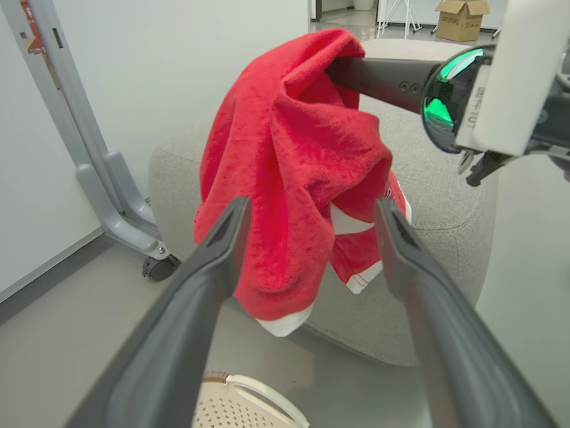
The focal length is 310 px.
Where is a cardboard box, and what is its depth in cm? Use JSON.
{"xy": [459, 17], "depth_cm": 280.2}
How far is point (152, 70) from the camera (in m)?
0.743
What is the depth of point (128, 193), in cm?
75.2
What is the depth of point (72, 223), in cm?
66.8
